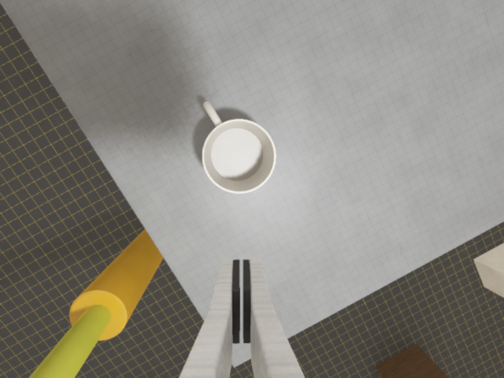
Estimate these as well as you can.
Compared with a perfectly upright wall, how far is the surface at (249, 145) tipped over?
90°.
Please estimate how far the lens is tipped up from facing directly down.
10°.
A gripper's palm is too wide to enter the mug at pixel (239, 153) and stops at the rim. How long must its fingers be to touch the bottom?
8 centimeters.
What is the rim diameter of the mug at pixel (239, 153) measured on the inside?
9 centimeters.
